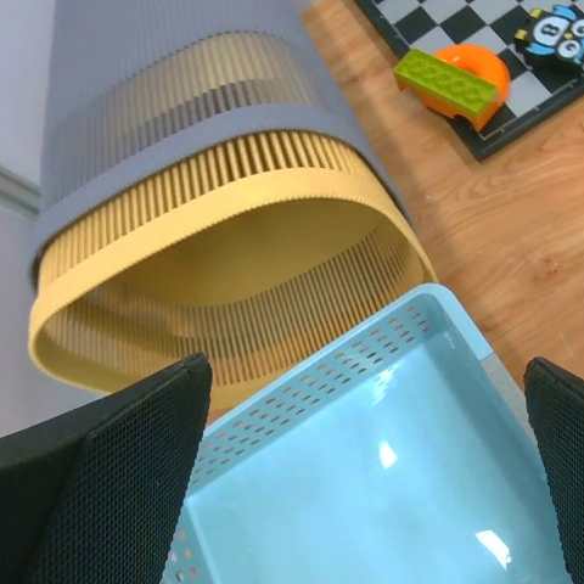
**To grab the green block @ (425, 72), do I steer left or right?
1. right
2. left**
1

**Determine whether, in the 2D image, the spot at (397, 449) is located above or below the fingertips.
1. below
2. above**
1

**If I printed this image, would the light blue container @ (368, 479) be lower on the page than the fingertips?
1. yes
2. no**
1

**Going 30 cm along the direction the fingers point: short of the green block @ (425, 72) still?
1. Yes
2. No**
1

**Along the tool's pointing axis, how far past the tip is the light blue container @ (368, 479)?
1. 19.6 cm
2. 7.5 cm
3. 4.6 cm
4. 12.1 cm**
2

